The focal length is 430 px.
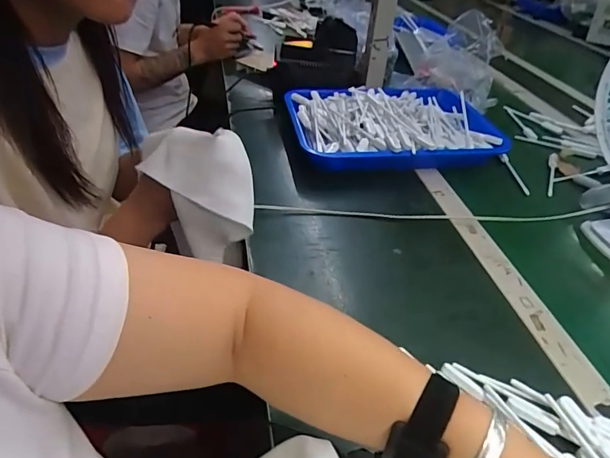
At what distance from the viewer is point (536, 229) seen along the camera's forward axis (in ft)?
2.02

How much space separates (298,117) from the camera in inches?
30.80

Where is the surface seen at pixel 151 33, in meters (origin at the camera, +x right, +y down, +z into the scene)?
(-0.382, -0.486, 1.069)

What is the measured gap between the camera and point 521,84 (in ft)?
3.35

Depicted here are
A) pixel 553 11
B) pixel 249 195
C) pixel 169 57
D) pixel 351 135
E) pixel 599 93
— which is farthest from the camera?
pixel 553 11

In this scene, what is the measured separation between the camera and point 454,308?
501 millimetres

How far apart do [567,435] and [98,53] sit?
2.288 ft

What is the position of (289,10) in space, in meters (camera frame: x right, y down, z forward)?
(-0.059, -0.839, 1.656)

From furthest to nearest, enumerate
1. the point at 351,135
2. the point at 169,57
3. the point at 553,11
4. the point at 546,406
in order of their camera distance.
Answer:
1. the point at 553,11
2. the point at 169,57
3. the point at 351,135
4. the point at 546,406

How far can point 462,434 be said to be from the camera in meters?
0.26

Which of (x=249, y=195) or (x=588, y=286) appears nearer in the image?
(x=249, y=195)

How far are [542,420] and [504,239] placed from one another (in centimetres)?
28.2

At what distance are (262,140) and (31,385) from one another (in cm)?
63.1

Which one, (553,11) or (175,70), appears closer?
(175,70)

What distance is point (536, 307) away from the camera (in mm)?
509

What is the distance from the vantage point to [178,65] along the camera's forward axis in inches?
43.88

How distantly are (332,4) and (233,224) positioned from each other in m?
1.66

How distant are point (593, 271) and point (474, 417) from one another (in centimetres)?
44.6

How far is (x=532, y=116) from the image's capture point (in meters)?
0.93

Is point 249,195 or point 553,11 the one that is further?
point 553,11

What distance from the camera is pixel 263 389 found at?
31.4cm

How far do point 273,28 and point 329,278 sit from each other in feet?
4.09

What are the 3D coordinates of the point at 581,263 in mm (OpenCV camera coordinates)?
(384, 47, 601)
